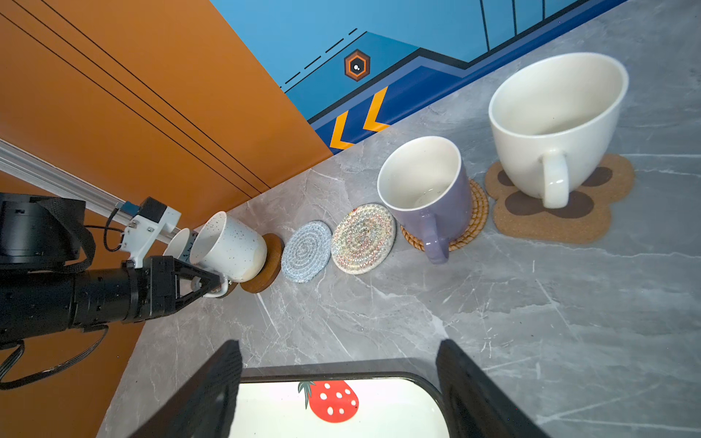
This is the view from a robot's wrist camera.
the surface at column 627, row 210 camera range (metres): 0.216
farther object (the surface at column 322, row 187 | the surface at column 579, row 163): surface at column 322, row 187
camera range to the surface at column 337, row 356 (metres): 0.300
